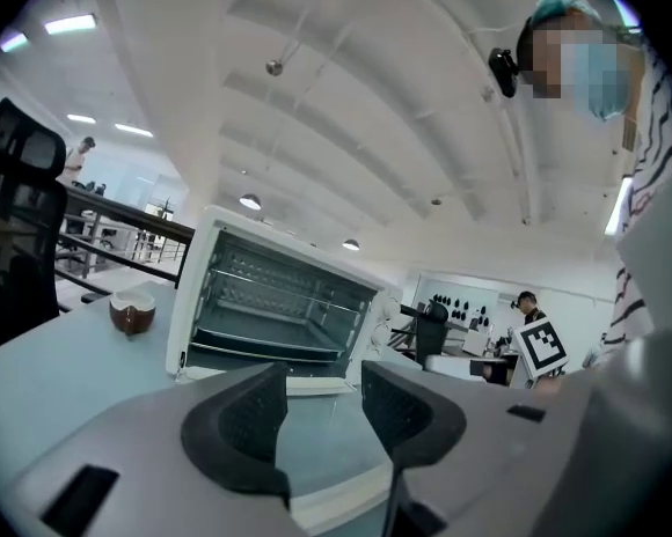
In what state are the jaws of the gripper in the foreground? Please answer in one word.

Open

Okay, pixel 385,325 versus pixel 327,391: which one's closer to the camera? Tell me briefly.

I'd say pixel 327,391.

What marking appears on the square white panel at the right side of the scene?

It bears a black-and-white blocky pattern resembling a fiducial marker.

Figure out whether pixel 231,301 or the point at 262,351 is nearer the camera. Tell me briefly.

The point at 262,351.

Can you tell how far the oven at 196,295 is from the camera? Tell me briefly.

I'd say 0.191 metres.

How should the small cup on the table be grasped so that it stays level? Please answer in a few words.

Gently, around its sides

